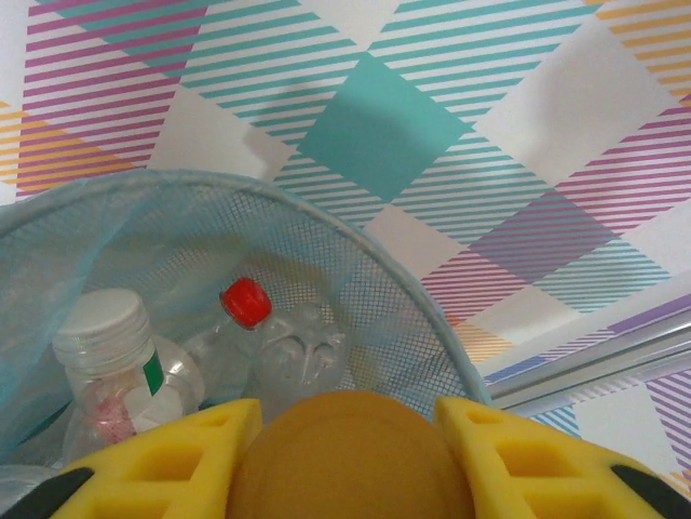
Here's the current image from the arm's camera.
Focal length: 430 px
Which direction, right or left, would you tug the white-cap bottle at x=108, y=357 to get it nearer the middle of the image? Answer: right
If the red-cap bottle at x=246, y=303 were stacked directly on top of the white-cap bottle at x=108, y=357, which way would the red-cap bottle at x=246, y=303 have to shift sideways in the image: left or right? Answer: left
